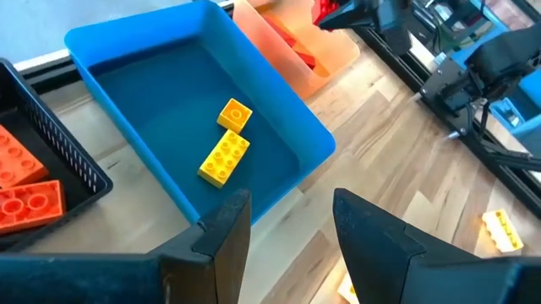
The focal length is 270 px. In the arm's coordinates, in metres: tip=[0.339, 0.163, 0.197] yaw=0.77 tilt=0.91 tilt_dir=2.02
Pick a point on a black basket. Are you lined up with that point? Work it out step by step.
Black basket: at (73, 165)
Going straight down, the gripper lands at: (206, 264)
Gap right in the picture ≈ -0.139 m
Gap up in the picture ≈ 0.081 m
Picture right, in the arm's axes = (cos(yaw), sin(yaw)) = (cos(0.77), sin(0.77)) = (0.718, 0.696)
Picture up, in the arm's axes = (-sin(yaw), cos(yaw)) = (-0.696, 0.718)
Move = gap right · picture right + gap up · picture up = -0.139 · (0.718, 0.696) + 0.081 · (-0.696, 0.718) = (-0.156, -0.039) m
Target = tip + move = (0.339, 0.163) + (-0.156, -0.039) = (0.183, 0.124) m
Distance to move = √((-0.156)² + (-0.039)²) = 0.161 m
Lined up (within 0.02 m)? 0.161 ≥ 0.02, so no
